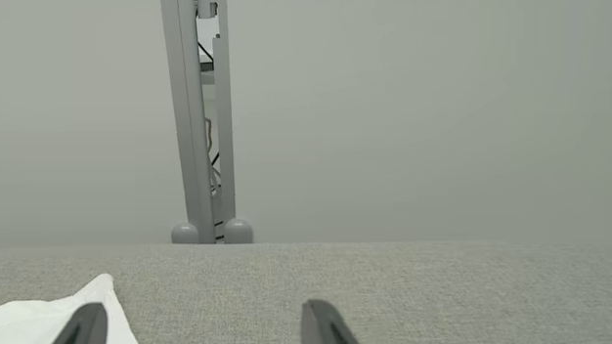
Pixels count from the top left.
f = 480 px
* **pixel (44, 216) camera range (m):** 0.591
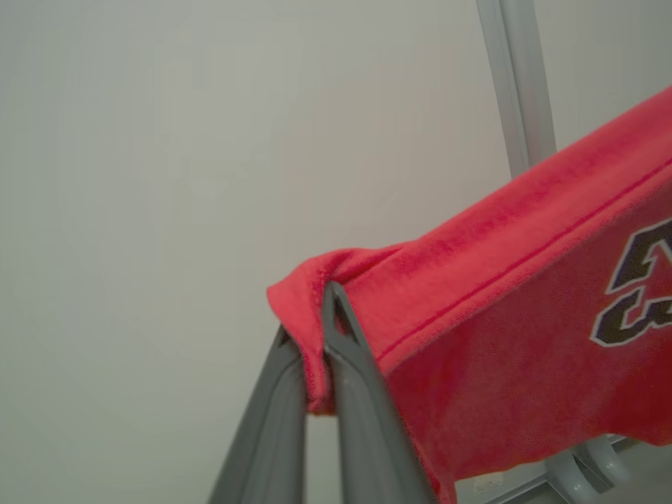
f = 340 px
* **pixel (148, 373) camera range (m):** 0.341
